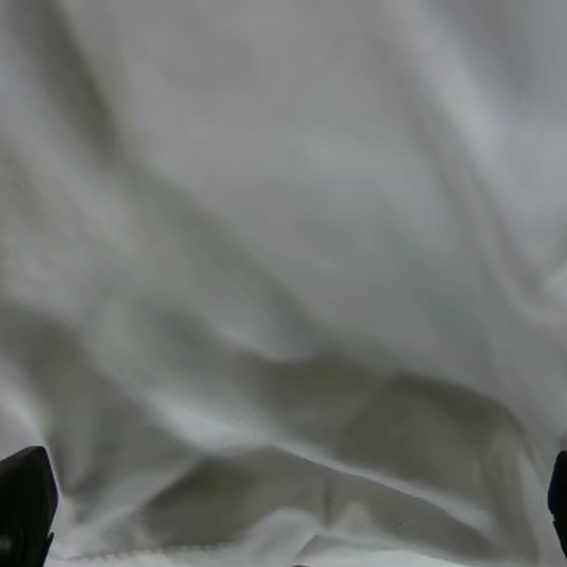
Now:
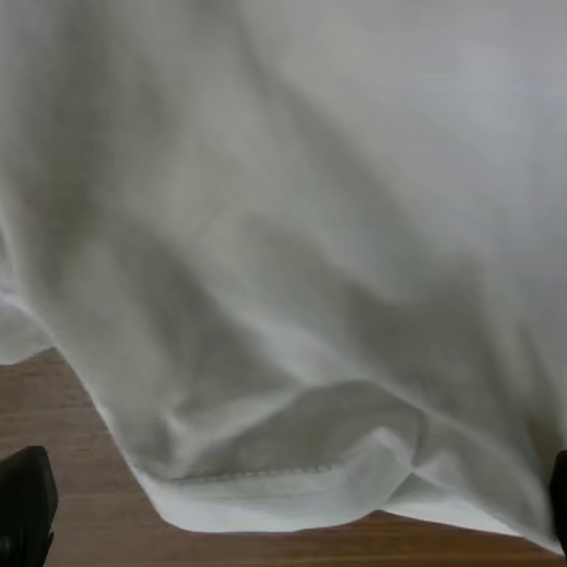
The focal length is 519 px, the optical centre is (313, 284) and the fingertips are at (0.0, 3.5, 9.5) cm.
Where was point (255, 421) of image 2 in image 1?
[154, 494]
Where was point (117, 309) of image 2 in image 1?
[5, 391]
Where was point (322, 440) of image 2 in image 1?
[222, 514]
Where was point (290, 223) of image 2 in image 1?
[174, 298]
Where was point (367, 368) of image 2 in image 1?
[267, 431]
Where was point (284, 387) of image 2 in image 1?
[183, 458]
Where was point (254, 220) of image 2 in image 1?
[141, 300]
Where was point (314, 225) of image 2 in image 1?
[198, 299]
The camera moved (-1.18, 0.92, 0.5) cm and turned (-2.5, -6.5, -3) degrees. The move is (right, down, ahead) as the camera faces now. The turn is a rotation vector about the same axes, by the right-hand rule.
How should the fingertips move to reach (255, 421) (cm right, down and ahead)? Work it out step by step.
Match in image 1: (154, 494)
Lens distortion: small
Corrected for the turn = (154, 494) rotated by (2.5, 6.5, 3) degrees = (209, 456)
Shift in x = 209 - 255 = -46 px
Pixels from centre = 209 - 313 = -104 px
Depth = (focal length * move right - pixels from centre * move ahead) / shift = (519 * (-1.18) - (-104) * 0.5) / (-46) = (-612.42 - (-52)) / (-46) = -560.42 / (-46) = 12.2 cm
Right of the camera = (x - centre x) * depth / focal length = (255 - 313) * 12.2 / 519 = -1.4 cm
Down from the camera = (y - centre y) * depth / focal length = (421 - 284) * 12.2 / 519 = 3.2 cm
From the fingertips = (right, down, depth) - fingertips = (-1.4, 3.2, 12.2) - (0.0, 3.5, 9.5) = (-1.4, -0.3, 2.7) cm
Would closing now pinch that exact spot? no
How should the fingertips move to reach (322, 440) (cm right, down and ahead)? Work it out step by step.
Match in image 1: (222, 514)
Lens distortion: small
Corrected for the turn = (222, 514) rotated by (2.5, 6.5, 3) degrees = (272, 481)
Shift in x = 272 - 322 = -50 px
Pixels from centre = 272 - 313 = -41 px
Depth = (focal length * move right - pixels from centre * move ahead) / shift = (519 * (-1.18) - (-41) * 0.5) / (-50) = (-612.42 - (-20.5)) / (-50) = -591.92 / (-50) = 11.8 cm
Right of the camera = (x - centre x) * depth / focal length = (322 - 313) * 11.8 / 519 = 0.2 cm
Down from the camera = (y - centre y) * depth / focal length = (440 - 284) * 11.8 / 519 = 3.5 cm
From the fingertips = (right, down, depth) - fingertips = (0.2, 3.5, 11.8) - (0.0, 3.5, 9.5) = (0.2, 0.0, 2.3) cm
Would closing now pinch that exact spot? no
